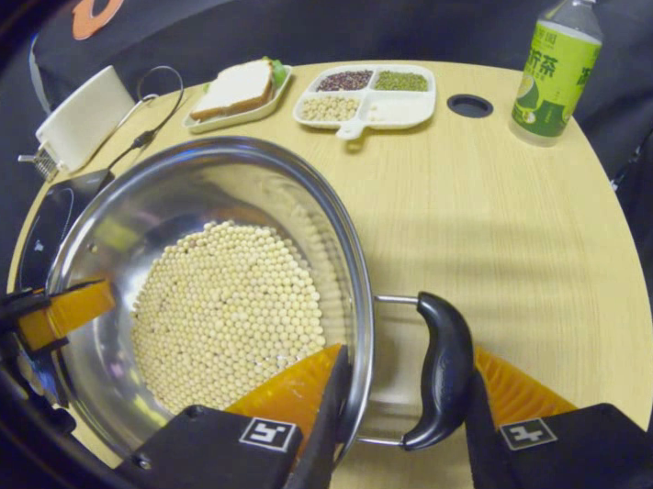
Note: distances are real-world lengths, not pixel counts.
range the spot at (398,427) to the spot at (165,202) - 10.3 inches
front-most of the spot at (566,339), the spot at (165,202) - the spot at (566,339)
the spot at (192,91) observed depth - 19.0 inches
